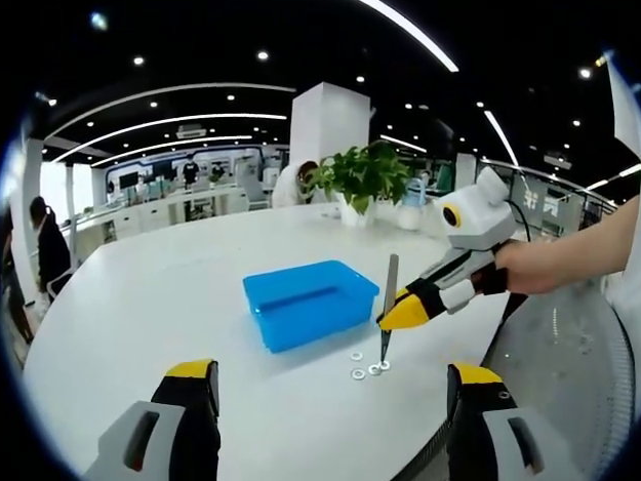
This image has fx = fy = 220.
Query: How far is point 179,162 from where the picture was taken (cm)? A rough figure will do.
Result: 413 centimeters
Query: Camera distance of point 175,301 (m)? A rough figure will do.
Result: 0.33 meters
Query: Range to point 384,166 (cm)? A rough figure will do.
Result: 69 centimeters
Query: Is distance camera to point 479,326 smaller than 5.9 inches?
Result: No
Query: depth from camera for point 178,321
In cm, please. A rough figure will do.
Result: 27 centimeters
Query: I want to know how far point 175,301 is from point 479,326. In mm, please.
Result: 533 millimeters
